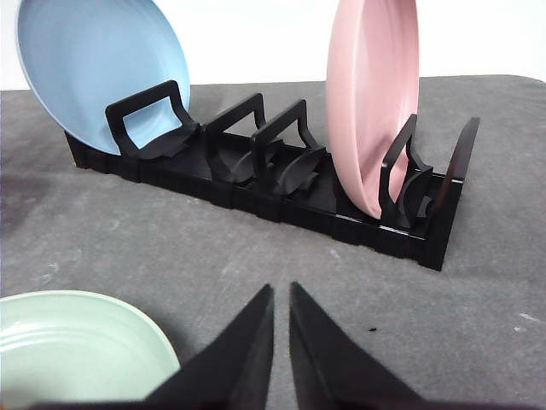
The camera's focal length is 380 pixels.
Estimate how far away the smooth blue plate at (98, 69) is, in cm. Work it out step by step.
Actual size ≈ 18.7 cm
Edge pixels: (26, 77), (188, 77)
Size in pixels = 188 - 26 = 162 px
Distance from the camera = focal length * actual size / size in pixels = 380 * 18.7 / 162 = 43.9 cm
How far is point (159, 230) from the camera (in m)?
0.344
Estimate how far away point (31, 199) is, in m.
0.390
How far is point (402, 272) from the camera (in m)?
0.292
